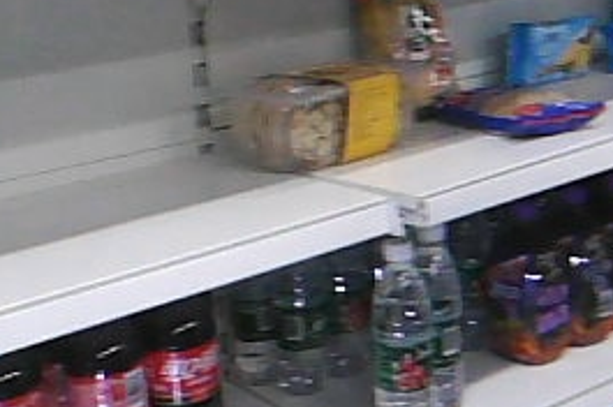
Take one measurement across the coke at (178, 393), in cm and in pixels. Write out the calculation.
Real size: about 7.1 cm
Edge pixels: (152, 395), (221, 390)
Apparent size = sqrt((221 - 152)^2 + (395 - 390)^2) = 69 px
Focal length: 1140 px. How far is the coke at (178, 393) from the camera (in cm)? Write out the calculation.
Depth = focal length * real size / apparent size = 1140 * 7.1 / 69 = 117.3 cm
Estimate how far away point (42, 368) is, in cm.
107.5
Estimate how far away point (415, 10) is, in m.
1.43
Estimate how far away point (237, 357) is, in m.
1.39
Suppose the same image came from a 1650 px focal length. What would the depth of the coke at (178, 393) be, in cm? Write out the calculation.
Depth = focal length * real size / apparent size = 1650 * 7.1 / 69 = 169.8 cm
